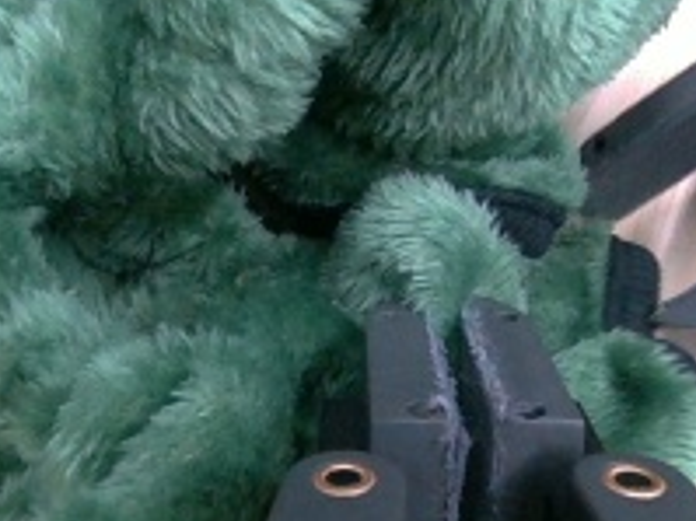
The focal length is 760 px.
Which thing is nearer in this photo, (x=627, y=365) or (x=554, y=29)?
(x=554, y=29)

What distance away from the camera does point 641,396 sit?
12.3cm

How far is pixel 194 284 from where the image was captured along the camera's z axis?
110 mm

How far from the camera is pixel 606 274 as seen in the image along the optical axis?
140mm

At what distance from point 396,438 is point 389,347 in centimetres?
1.5

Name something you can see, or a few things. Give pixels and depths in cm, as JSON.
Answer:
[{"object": "green cloth", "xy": [124, 155], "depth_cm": 8.5}]

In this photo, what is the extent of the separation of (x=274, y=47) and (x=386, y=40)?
0.066ft

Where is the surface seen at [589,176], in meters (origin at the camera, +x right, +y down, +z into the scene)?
(0.049, -0.017, 0.152)

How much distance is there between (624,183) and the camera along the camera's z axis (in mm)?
157

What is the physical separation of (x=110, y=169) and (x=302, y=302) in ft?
0.09

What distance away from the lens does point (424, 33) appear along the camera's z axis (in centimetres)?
9.4

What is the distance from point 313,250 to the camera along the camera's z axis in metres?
0.12

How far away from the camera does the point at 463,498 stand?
8.0 cm

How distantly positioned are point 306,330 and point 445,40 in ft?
0.13

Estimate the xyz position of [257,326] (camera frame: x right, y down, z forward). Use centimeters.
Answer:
(-1.1, 0.9, 9.6)

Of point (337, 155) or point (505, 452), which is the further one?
point (337, 155)

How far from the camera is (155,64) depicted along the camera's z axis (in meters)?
0.08

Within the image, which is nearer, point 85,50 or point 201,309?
point 85,50
